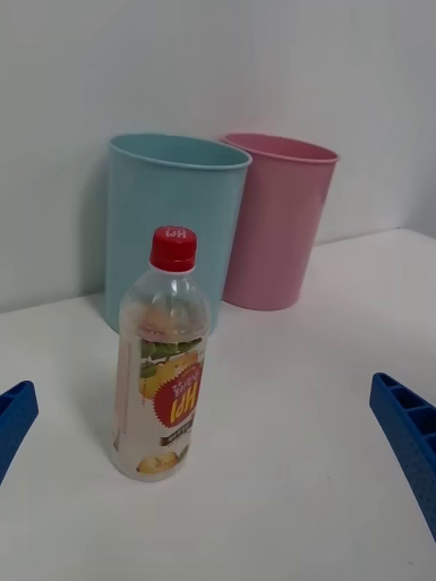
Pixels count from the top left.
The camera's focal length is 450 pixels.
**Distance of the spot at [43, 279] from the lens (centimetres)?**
roughly 56.7 centimetres

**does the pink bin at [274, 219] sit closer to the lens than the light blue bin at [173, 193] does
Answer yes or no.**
no

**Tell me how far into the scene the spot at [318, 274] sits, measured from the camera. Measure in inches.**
roughly 30.8 inches

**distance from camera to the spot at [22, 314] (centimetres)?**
roughly 55.1 centimetres

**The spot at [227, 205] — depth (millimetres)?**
roughly 477 millimetres

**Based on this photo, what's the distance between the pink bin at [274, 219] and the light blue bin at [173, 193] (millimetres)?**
roughly 177 millimetres

